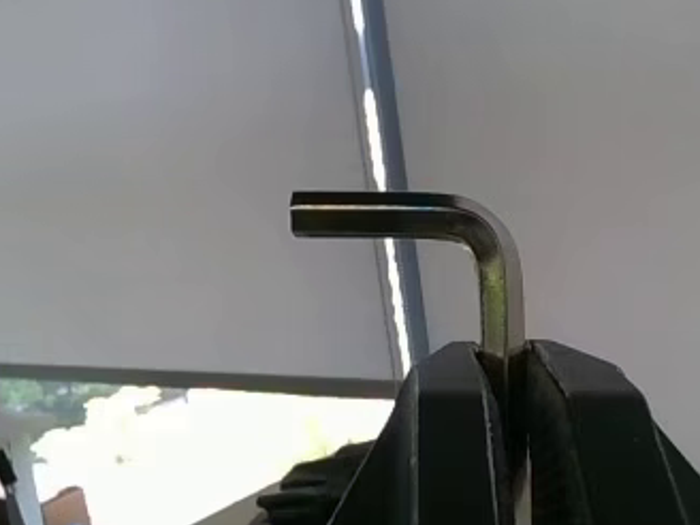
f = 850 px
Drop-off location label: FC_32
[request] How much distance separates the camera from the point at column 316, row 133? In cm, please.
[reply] That's 93.1 cm.
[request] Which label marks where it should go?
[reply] It should go to the location labelled FC_32.
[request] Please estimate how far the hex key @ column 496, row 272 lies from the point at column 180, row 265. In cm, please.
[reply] My estimate is 100.5 cm.
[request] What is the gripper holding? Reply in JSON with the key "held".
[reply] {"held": "hex key"}
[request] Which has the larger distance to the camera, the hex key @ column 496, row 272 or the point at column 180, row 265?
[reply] The point at column 180, row 265 is more distant.
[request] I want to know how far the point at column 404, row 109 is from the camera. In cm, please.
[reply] I'd say 86.6 cm.
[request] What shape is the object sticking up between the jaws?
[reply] Bent, like an L
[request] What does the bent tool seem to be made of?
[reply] It seems to be made of shiny metal.
